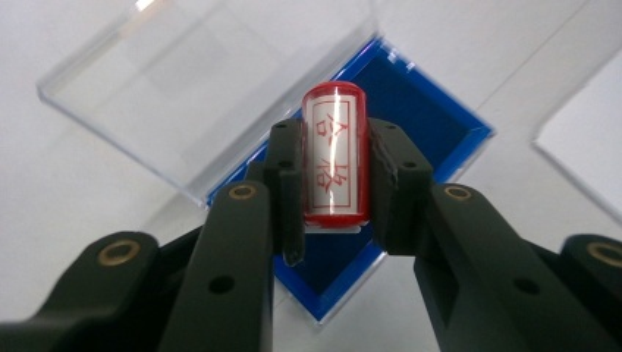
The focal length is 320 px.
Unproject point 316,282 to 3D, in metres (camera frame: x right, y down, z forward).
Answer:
(0.002, 0.051, 0.154)

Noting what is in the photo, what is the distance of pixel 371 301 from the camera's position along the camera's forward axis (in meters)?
0.165

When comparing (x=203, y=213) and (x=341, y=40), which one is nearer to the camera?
(x=203, y=213)

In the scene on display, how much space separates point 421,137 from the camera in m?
0.169

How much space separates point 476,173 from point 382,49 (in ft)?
0.287

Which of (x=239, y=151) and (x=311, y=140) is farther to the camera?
(x=239, y=151)

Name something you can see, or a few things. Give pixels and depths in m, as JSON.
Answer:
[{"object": "small red cylinder stamp", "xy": [335, 157], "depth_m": 0.101}, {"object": "open blue-lined case", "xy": [432, 125], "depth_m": 0.170}]

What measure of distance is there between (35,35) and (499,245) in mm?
281

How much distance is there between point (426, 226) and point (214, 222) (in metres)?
0.052

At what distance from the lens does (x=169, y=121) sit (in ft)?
0.624

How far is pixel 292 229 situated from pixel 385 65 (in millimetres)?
127

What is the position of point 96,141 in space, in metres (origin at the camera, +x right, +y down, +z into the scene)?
(-0.128, -0.021, 0.189)

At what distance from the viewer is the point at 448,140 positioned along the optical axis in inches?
6.59

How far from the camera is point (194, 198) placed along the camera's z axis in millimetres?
179

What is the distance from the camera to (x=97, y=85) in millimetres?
197

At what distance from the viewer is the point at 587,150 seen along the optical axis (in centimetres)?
17.5

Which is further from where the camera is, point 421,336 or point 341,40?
point 341,40

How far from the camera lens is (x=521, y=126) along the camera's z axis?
0.600 feet
